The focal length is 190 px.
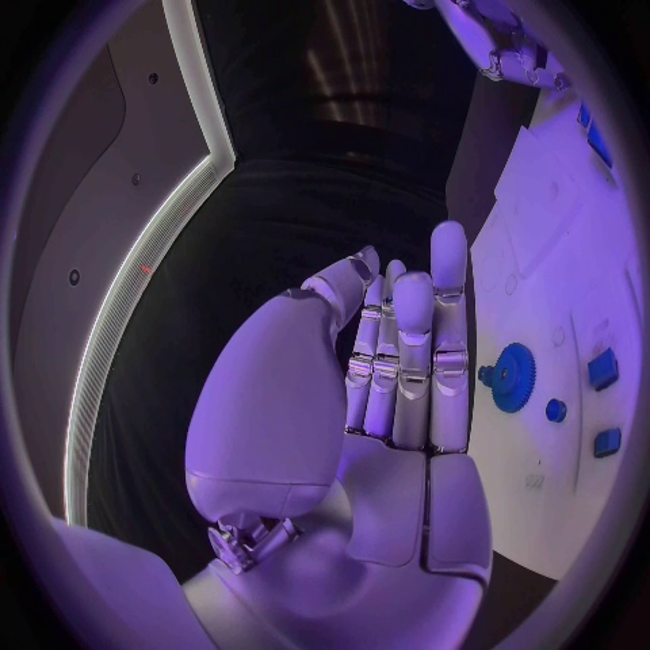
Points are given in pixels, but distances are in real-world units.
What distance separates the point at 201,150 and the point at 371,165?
3.960 ft

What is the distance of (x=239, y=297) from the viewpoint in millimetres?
753

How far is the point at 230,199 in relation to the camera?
100.5 centimetres

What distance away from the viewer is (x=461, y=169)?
1.234 feet

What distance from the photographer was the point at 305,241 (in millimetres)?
833

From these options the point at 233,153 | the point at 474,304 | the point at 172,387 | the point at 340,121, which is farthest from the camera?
the point at 233,153

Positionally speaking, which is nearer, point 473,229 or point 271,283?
point 473,229

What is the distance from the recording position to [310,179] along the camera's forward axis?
1.003 metres

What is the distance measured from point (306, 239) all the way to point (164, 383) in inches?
33.81

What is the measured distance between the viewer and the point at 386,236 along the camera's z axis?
2.702 ft

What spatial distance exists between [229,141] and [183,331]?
1168 millimetres

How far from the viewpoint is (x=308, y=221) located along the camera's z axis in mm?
877

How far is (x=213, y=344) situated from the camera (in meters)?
0.686

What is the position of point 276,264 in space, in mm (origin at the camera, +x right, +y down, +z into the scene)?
(-230, -219, 795)

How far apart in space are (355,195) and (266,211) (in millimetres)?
501

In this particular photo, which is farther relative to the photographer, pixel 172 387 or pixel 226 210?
pixel 226 210

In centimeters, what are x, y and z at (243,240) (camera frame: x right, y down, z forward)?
(-44.1, -35.5, 86.5)

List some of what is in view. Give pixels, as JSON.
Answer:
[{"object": "gear", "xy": [512, 377]}]
